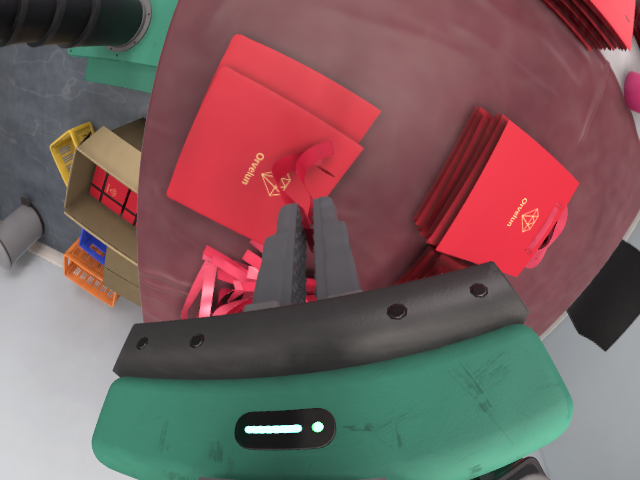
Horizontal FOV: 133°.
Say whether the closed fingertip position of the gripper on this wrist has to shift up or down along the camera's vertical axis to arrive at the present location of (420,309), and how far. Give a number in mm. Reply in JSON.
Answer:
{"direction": "down", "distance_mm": 29}

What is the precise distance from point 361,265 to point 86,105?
1.296 metres

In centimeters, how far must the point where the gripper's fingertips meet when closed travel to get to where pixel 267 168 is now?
12.7

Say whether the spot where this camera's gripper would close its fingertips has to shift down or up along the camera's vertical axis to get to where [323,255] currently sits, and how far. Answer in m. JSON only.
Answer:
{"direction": "down", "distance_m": 0.019}

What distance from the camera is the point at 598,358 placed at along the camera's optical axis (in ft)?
3.919

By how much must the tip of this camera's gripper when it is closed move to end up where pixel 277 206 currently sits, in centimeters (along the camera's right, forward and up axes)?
(-3.8, 12.9, 2.1)

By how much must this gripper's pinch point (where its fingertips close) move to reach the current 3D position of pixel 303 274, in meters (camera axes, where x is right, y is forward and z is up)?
(-0.001, -0.034, -0.028)

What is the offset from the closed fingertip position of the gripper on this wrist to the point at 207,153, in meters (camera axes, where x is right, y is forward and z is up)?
(-0.103, 0.091, 0.070)

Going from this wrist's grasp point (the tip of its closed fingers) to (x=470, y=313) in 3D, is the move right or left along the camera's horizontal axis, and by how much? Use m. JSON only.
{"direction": "right", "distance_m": 0.039}

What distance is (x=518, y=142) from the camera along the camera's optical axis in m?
0.201

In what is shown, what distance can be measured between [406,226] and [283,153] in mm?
165

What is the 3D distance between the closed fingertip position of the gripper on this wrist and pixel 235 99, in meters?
0.146

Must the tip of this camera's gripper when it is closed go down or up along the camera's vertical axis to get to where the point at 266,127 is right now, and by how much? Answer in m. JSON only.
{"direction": "up", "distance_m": 0.089}

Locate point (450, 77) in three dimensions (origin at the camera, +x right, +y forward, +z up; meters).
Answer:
(0.129, 0.218, 0.160)

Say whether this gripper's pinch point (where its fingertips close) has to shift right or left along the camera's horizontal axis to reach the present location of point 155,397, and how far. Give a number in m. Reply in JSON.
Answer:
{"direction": "left", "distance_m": 0.033}

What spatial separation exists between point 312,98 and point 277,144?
0.176 ft

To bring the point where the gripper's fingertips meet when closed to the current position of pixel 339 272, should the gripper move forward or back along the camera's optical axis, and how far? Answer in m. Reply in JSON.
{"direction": "back", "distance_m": 0.060}

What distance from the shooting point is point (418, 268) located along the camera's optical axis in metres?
0.327

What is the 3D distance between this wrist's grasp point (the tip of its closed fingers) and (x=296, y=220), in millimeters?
21

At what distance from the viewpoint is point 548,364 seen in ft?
0.119
